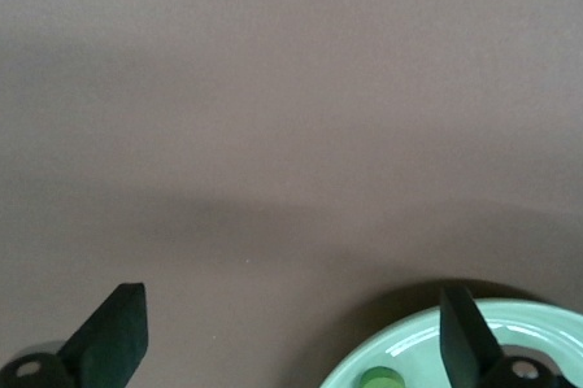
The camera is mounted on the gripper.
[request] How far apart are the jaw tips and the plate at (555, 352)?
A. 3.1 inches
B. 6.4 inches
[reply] B. 6.4 inches
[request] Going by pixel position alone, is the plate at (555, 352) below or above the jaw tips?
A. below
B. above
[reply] A. below
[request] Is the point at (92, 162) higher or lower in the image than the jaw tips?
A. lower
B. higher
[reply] B. higher
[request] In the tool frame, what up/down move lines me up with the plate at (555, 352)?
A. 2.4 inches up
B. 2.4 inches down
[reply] B. 2.4 inches down
